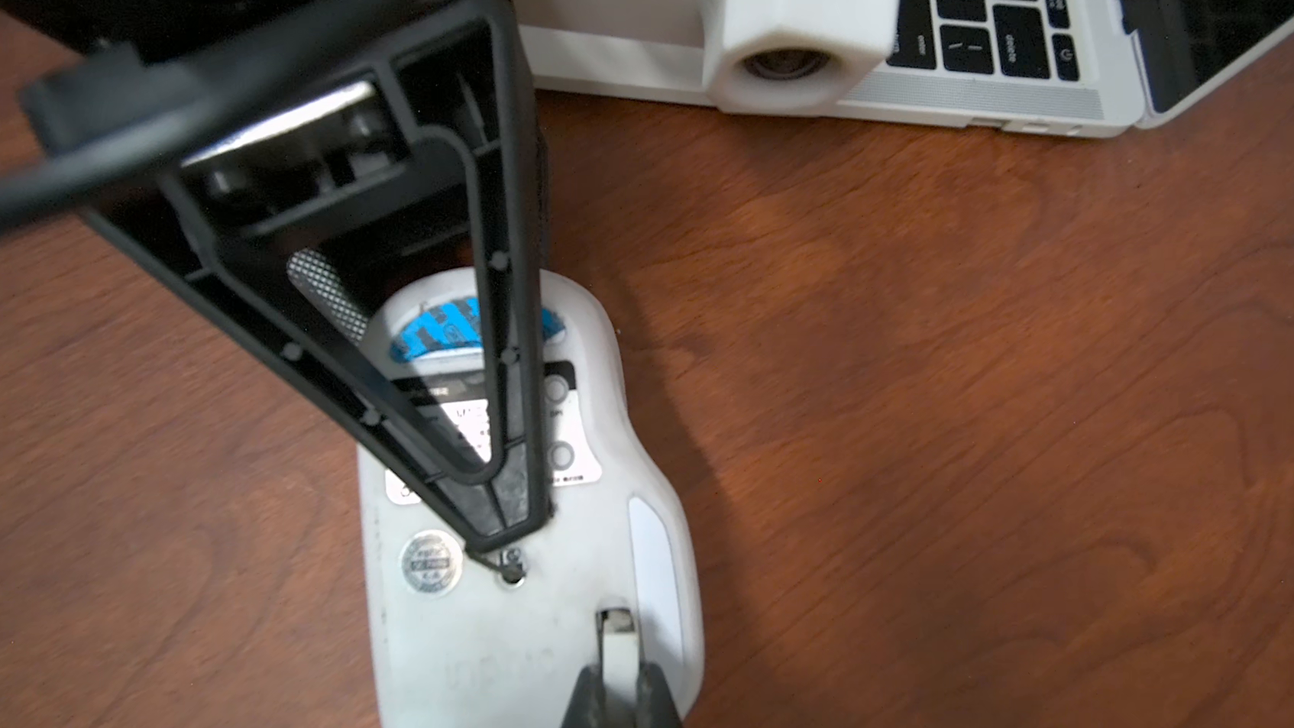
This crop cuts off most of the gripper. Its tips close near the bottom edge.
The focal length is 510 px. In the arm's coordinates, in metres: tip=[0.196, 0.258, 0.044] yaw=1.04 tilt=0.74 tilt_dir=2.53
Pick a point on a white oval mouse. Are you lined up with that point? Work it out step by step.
White oval mouse: pixel (489, 668)
Going straight down, the gripper lands at: (632, 699)
Offset right in the image ~ -0.026 m
Offset up in the image ~ 0.005 m
Image right, in the arm's axes = (cos(yaw), sin(yaw)) = (cos(1.04), sin(1.04)) = (0.506, 0.862)
Image up, in the arm's axes = (-sin(yaw), cos(yaw)) = (-0.862, 0.506)
Move = offset right * image right + offset up * image up = -0.026 * (0.506, 0.862) + 0.005 * (-0.862, 0.506) = (-0.017, -0.020) m
New position = tip + move = (0.196, 0.258) + (-0.017, -0.020) = (0.179, 0.238) m
Length of the move = sqrt((-0.017)**2 + (-0.020)**2) = 0.026 m
Lined up (within 0.02 m)? 0.026 >= 0.02, so no
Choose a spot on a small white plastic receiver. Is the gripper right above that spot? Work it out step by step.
Small white plastic receiver: pixel (615, 645)
Going straight down, the gripper lands at: (632, 699)
Offset right in the image ~ -0.003 m
Offset up in the image ~ 0.010 m
Image right, in the arm's axes = (cos(yaw), sin(yaw)) = (cos(1.04), sin(1.04)) = (0.506, 0.862)
Image up, in the arm's axes = (-sin(yaw), cos(yaw)) = (-0.862, 0.506)
Move = offset right * image right + offset up * image up = -0.003 * (0.506, 0.862) + 0.010 * (-0.862, 0.506) = (-0.010, 0.002) m
New position = tip + move = (0.196, 0.258) + (-0.010, 0.002) = (0.186, 0.260) m
Length of the move = sqrt((-0.010)**2 + 0.002**2) = 0.010 m
Lined up (within 0.02 m)? 0.010 < 0.02, so yes
